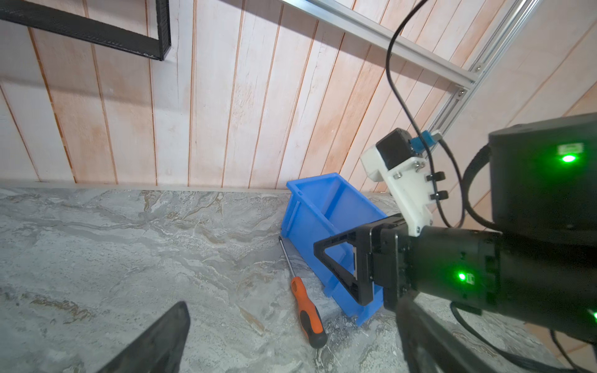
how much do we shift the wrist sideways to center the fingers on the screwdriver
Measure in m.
0.021 m to the right
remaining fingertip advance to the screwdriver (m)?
0.148 m
